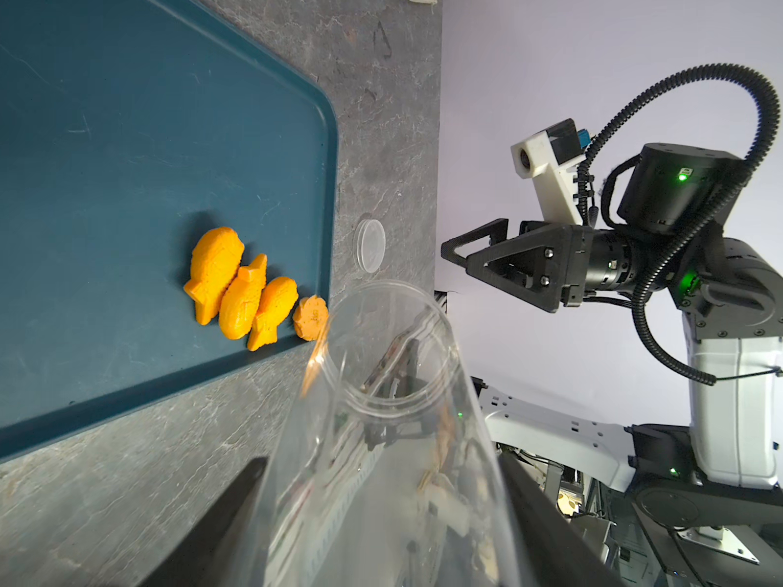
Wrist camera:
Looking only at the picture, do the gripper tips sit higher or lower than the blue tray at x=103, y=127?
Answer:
Lower.
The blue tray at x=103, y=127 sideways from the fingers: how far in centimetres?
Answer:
Left by 13.5 centimetres.
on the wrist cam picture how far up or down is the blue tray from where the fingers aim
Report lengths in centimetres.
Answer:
Up by 8.2 centimetres.
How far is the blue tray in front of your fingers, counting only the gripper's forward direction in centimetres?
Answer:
Roughly 11.9 centimetres.
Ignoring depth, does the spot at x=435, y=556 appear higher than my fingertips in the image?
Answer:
No.
